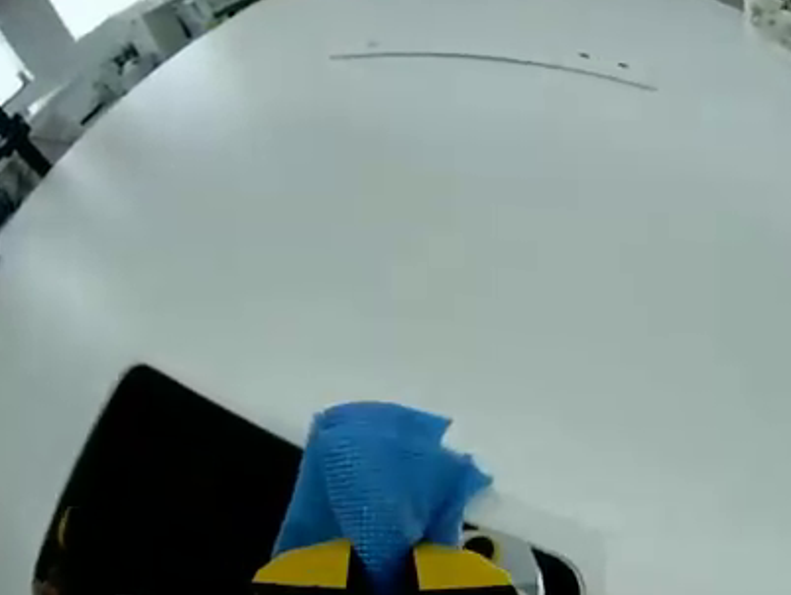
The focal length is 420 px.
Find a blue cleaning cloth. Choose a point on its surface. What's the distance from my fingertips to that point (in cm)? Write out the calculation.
Where the fingertips would meet: at (398, 528), depth ≈ 12.8 cm
Blue cleaning cloth: at (380, 485), depth ≈ 10.4 cm
Ahead = object depth - fingertip depth = 10.4 - 12.8 = -2.4 cm
Right of the fingertips ≈ -0.7 cm
Down from the fingertips ≈ -2.3 cm
Straight-line distance = sqrt(ahead^2 + right^2 + down^2) = sqrt((-2.4)^2 + (-0.7)^2 + (-2.3)^2) = 3.4 cm
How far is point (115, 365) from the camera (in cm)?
20.6
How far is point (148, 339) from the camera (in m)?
0.206
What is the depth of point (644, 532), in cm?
10.9
